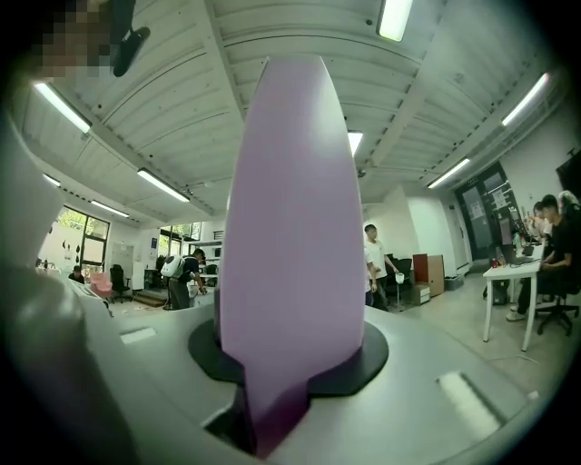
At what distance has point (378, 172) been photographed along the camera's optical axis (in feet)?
8.549

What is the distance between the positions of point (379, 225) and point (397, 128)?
126.20 inches

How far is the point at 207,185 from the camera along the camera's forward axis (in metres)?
2.239

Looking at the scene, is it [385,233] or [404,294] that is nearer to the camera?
[404,294]

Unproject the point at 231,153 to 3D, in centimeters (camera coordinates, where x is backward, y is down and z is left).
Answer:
(-194.2, -118.1, 93.7)

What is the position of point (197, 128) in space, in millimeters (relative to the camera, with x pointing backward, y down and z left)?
(-1381, -1311, 1240)

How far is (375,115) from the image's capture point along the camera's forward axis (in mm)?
1355

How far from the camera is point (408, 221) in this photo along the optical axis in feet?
8.874

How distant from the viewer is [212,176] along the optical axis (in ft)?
8.003

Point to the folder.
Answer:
[291,227]

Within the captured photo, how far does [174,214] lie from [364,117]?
560.2cm

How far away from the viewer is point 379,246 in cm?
205.4

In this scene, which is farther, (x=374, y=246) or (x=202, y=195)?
(x=202, y=195)

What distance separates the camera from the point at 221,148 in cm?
181.0

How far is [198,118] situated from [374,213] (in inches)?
196.13

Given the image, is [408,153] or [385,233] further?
[385,233]

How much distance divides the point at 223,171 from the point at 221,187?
0.604m

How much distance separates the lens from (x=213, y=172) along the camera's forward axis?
2.319 metres
